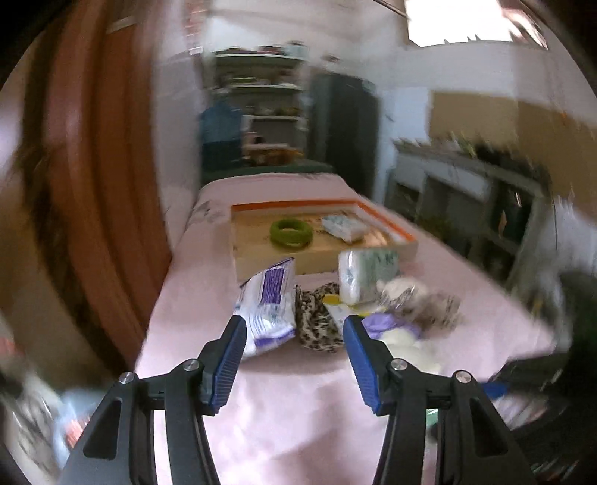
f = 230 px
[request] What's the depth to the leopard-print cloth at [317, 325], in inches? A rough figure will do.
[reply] Approximately 8 inches
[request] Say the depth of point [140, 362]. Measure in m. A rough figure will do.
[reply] Approximately 0.17 meters
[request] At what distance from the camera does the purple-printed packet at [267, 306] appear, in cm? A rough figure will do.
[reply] Approximately 19 centimeters
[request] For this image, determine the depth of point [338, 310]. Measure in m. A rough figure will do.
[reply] Approximately 0.22 meters
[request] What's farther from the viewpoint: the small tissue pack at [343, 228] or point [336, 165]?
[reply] Point [336, 165]
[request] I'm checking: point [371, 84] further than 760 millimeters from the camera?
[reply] Yes
